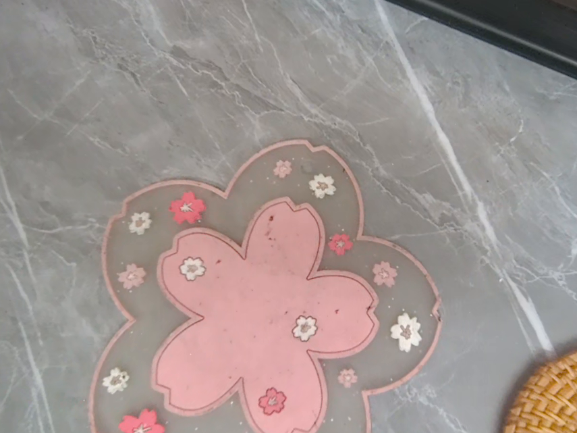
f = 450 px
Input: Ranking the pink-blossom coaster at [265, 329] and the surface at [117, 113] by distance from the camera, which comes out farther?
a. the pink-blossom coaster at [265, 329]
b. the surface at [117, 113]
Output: b. the surface at [117, 113]
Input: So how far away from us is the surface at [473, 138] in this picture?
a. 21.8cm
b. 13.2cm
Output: a. 21.8cm
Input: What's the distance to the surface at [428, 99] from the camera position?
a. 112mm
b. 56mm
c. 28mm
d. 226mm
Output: d. 226mm
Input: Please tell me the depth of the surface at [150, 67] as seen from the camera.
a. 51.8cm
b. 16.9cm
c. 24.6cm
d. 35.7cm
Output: c. 24.6cm
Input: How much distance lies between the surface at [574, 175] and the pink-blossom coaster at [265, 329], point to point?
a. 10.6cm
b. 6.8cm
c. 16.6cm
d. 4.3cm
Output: c. 16.6cm
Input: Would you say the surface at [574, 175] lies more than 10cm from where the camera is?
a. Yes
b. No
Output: a. Yes
